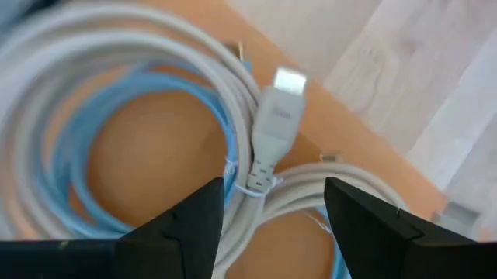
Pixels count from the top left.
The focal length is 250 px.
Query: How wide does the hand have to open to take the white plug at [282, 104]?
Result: 0.8 inches
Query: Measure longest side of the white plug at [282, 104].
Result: 2.2 inches
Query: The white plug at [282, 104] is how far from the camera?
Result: 4.3 inches
